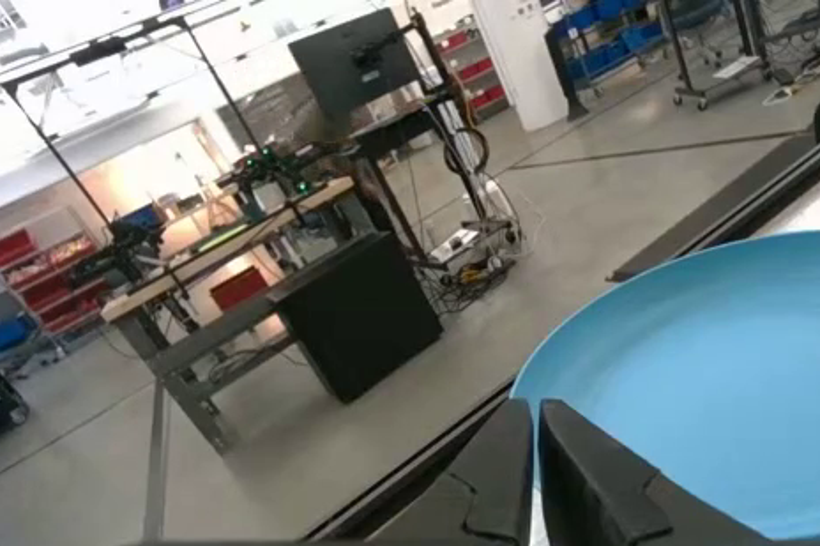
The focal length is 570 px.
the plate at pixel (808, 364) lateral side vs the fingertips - Right
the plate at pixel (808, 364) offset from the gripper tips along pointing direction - 18.5 centimeters
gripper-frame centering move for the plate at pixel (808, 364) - 16.5 centimeters right, then 7.0 centimeters down
